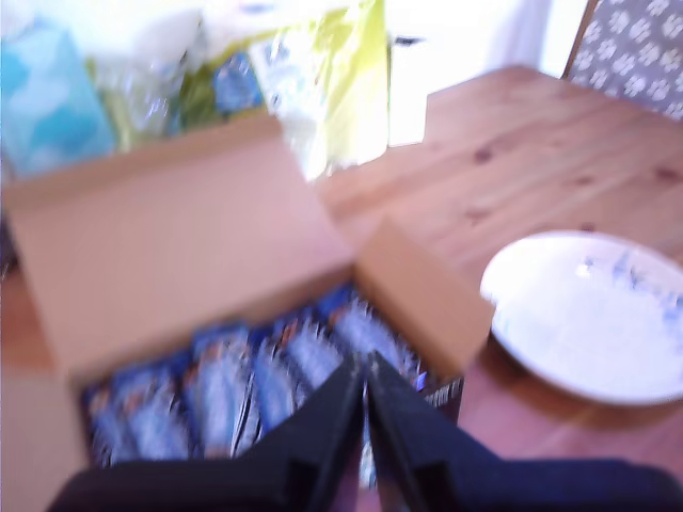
What is the distance between the camera and the spot at pixel (663,260), in inches? No need to be exact. Answer: Roughly 18 in from the viewpoint.
camera to the spot at pixel (456,79) distance pls
I need it in inches. No need to be exact. Answer: About 34 in.
Depth estimate for the spot at pixel (36,243), please. I need it in inches. No need to be exact. Answer: Around 14 in.
